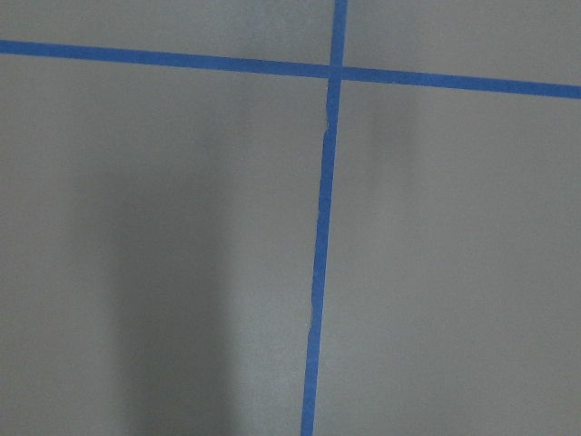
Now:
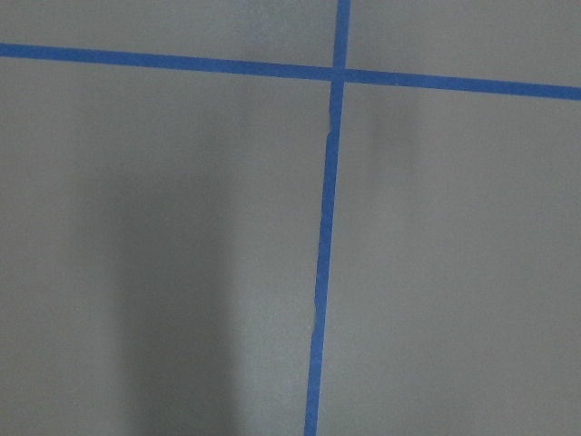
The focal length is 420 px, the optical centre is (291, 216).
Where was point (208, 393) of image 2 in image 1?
[204, 392]
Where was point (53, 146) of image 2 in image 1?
[48, 143]
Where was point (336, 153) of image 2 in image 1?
[333, 151]
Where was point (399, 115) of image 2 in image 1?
[396, 113]
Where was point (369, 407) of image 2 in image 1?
[365, 405]
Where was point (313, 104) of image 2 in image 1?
[310, 101]
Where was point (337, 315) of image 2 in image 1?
[334, 313]
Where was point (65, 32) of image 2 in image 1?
[61, 28]
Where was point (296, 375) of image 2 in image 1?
[293, 373]
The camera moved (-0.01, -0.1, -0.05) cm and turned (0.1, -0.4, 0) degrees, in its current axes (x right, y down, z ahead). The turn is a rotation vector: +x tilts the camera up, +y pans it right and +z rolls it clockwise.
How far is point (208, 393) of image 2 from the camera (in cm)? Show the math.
Match in image 1: (204, 392)
Lens distortion: small
Without the rotation = (204, 392) rotated by (-0.1, 0.4, 0) degrees = (207, 393)
Parallax in x = 207 - 208 = -1 px, too small to triangulate
Depth ~ 34.1 cm
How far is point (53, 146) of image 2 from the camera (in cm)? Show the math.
Match in image 1: (48, 143)
Lens distortion: small
Without the rotation = (48, 143) rotated by (-0.1, 0.4, 0) degrees = (52, 144)
Parallax in y = 144 - 146 = -2 px, too small to triangulate
Depth ~ 32.5 cm
